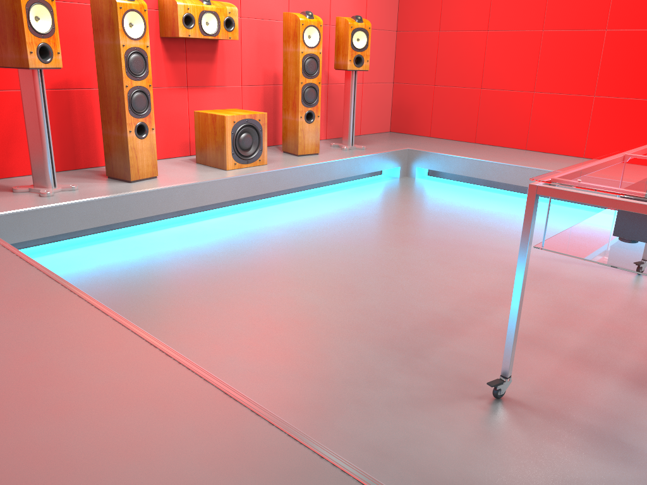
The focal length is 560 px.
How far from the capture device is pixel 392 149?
4.81 m

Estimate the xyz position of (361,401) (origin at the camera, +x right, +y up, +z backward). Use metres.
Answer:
(0.12, -0.48, -1.70)

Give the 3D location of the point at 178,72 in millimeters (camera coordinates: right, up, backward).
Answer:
(-1027, 1201, -3967)

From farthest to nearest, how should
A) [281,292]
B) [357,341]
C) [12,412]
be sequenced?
[281,292]
[357,341]
[12,412]

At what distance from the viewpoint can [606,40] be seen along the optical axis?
14.3 ft

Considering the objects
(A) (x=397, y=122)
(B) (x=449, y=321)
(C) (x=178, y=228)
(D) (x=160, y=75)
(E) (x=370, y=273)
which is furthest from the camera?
(A) (x=397, y=122)

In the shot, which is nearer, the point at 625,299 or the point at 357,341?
the point at 357,341

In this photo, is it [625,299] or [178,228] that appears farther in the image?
[178,228]

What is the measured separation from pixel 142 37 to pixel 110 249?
1214 mm

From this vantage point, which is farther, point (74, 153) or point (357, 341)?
point (74, 153)

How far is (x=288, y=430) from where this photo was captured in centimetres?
116

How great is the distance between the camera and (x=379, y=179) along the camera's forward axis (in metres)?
4.84

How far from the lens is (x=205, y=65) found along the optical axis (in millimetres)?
4115

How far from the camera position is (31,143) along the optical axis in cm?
296

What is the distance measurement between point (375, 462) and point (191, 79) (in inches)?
131

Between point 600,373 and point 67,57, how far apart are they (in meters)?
3.30

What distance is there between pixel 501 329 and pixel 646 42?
322 cm

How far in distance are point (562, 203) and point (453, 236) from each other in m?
1.35

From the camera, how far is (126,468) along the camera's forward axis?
1.04 m

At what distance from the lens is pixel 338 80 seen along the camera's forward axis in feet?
17.0

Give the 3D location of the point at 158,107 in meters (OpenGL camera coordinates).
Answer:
(-1.15, 0.94, -3.92)

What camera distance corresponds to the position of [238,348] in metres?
1.98

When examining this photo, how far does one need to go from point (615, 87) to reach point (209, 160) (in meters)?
3.19
